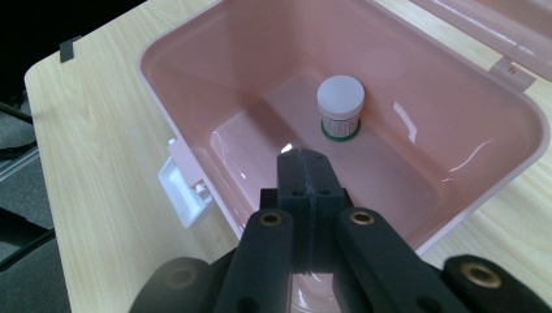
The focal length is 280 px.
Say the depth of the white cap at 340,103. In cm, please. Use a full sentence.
The depth of the white cap at 340,103 is 23.9 centimetres.

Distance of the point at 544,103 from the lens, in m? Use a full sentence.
The point at 544,103 lies at roughly 0.267 metres from the camera.

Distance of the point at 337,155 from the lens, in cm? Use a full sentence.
From the viewpoint of this photo, the point at 337,155 is 27.8 centimetres away.

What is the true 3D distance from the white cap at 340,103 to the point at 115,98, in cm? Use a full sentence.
The estimated distance from the point at 115,98 to the white cap at 340,103 is 30.1 centimetres.

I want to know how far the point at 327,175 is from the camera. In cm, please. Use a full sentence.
The point at 327,175 has a depth from the camera of 9.0 centimetres.

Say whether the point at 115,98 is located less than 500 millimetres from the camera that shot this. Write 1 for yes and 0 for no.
1

